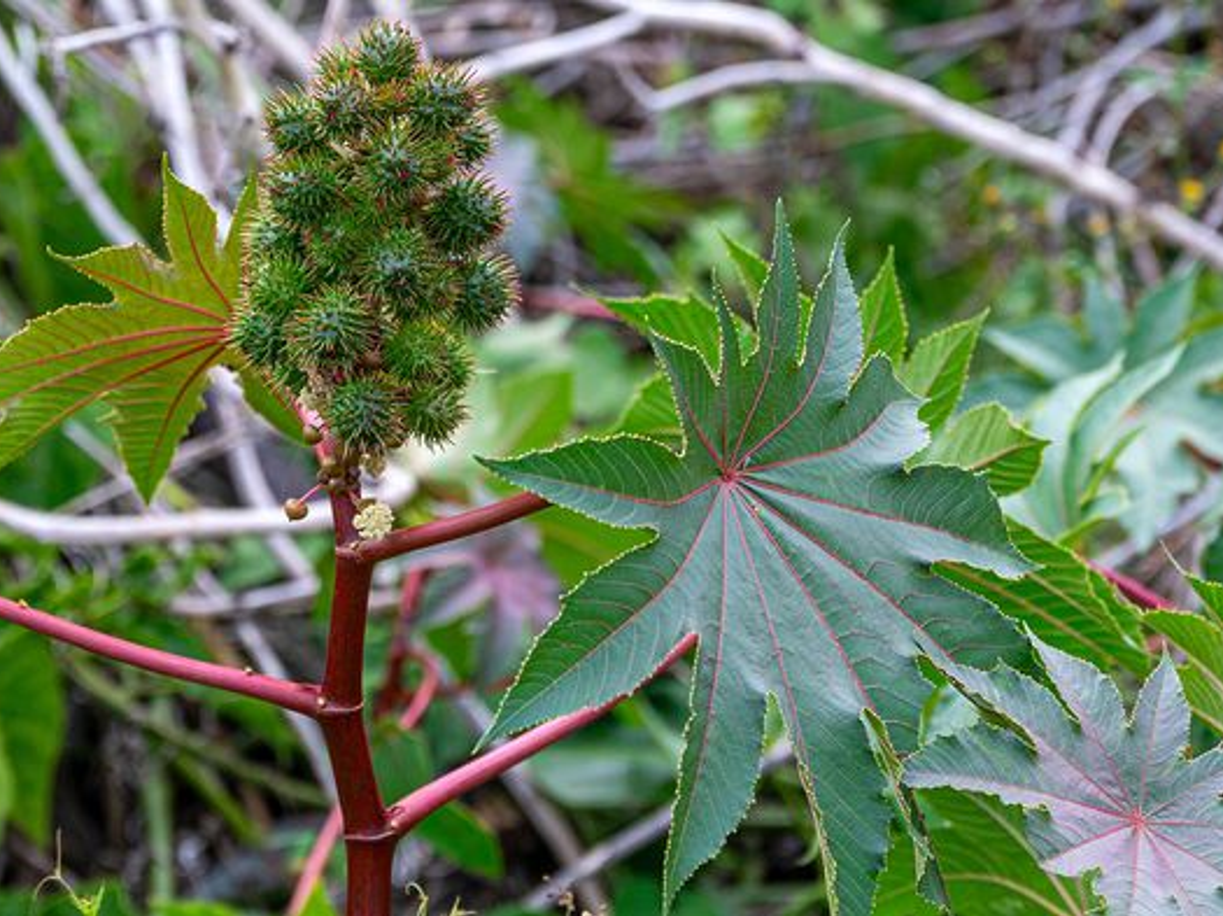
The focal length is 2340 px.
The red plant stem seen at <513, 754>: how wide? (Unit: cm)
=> It's about 0.9 cm across.
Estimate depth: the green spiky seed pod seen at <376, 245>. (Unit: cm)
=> I'd estimate 82.8 cm.
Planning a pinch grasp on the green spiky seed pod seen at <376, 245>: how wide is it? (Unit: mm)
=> Roughly 94 mm.
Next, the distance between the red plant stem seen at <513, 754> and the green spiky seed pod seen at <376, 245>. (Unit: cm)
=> The distance is about 19.6 cm.
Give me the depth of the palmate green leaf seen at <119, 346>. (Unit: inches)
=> About 36.1 in from the camera.
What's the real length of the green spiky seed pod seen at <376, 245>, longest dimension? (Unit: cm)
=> Probably 16.2 cm.
